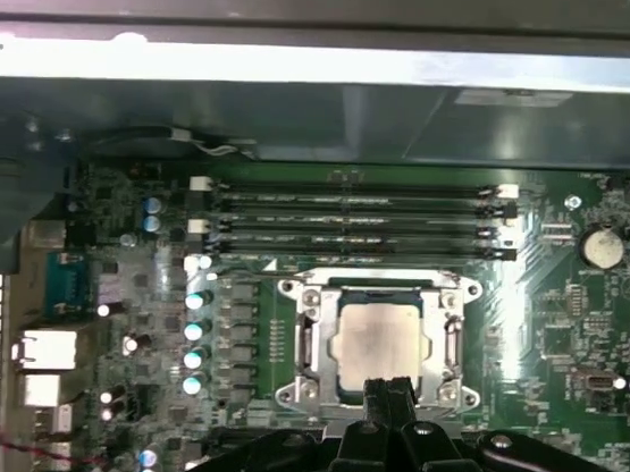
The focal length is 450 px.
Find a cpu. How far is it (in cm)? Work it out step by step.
Location: (378, 342)
Edge pixels: (333, 347), (423, 347)
Apparent size = 423 - 333 = 90 px
Physical size ≈ 4.5 cm
Distance from the camera = focal length * physical size / apparent size = 450 * 4.5 / 90 = 22.5 cm
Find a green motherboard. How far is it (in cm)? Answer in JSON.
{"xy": [554, 342], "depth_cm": 23.3}
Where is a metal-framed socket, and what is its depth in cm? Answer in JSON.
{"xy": [305, 336], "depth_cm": 22.6}
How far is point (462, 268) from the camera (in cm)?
23.3
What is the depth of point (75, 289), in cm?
22.4
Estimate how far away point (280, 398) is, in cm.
22.7
